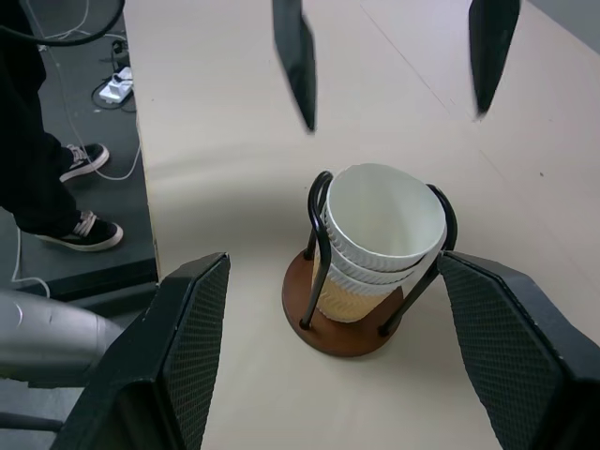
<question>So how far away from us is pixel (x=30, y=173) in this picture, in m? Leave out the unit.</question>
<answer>0.910</answer>
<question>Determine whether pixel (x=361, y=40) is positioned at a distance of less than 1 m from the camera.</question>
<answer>Yes.</answer>
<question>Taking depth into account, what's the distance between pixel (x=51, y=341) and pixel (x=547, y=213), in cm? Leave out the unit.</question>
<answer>58.3</answer>
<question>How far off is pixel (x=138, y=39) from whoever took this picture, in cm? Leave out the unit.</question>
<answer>50.1</answer>
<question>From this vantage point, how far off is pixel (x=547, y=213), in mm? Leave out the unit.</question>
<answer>409</answer>
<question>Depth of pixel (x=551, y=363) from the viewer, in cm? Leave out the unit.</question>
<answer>6.0</answer>
